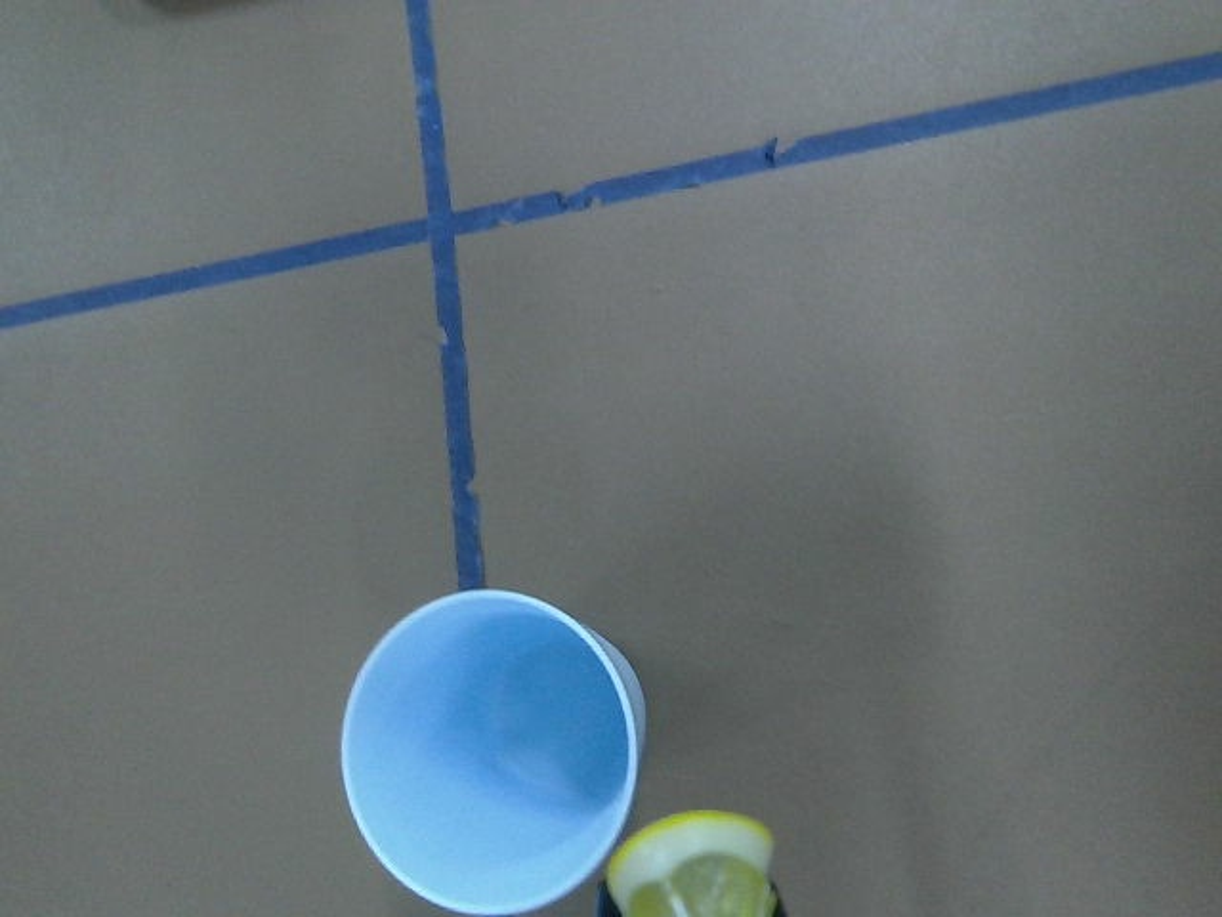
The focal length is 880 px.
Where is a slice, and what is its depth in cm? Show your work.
Position in the image: (692, 862)
Opposite edges: (608, 863), (770, 863)
Span in pixels = 770 - 608 = 162 px
Physical span ≈ 2.7 cm
Distance from the camera = focal length * physical span / span in pixels = 880 * 2.7 / 162 = 14.7 cm
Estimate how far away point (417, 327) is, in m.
0.338
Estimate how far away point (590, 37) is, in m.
0.346
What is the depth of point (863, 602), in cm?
29.0
